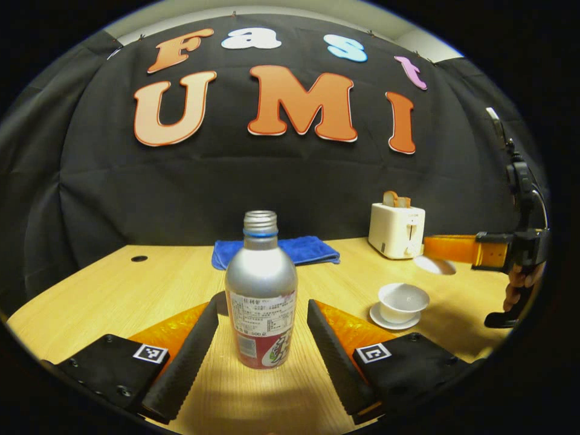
Of the two, pixel x=136, y=95 and pixel x=165, y=350, the farther is pixel x=136, y=95.
A string stretched from pixel x=241, y=342 to pixel x=114, y=147 would measure 675 millimetres.
Going straight from pixel x=223, y=327 to pixel x=394, y=264 covers 429 millimetres.
The range from the camera to pixel x=114, y=147 is 377 millimetres.
